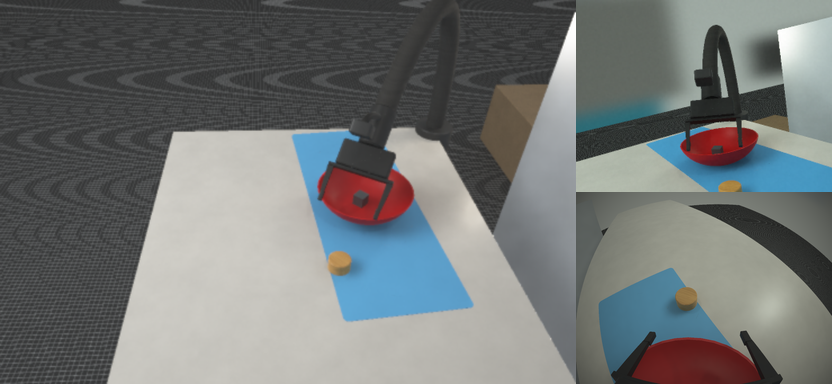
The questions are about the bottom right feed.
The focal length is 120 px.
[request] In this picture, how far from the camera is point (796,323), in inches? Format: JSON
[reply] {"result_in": 7.7}
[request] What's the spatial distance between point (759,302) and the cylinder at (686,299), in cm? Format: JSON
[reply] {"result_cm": 15.2}
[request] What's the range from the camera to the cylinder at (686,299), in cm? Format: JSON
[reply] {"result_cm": 20.3}
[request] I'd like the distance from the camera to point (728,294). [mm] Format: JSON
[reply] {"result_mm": 243}
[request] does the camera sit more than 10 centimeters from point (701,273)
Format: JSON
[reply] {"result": true}
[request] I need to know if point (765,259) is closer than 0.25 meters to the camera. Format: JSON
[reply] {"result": false}
